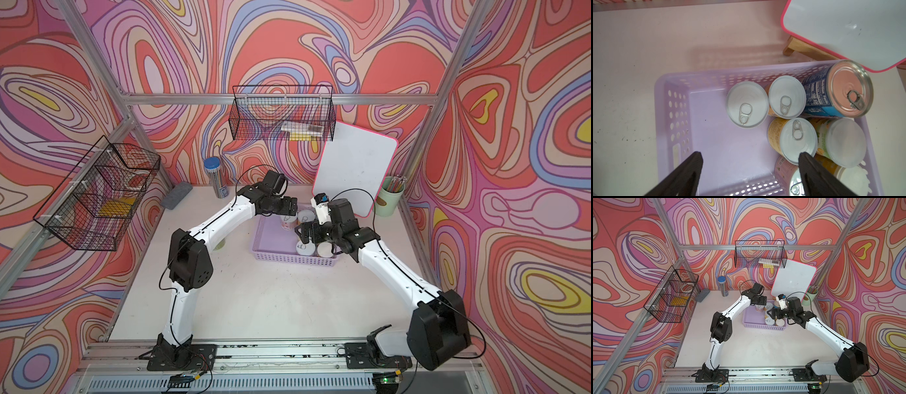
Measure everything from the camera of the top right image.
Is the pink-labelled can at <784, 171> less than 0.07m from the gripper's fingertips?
no
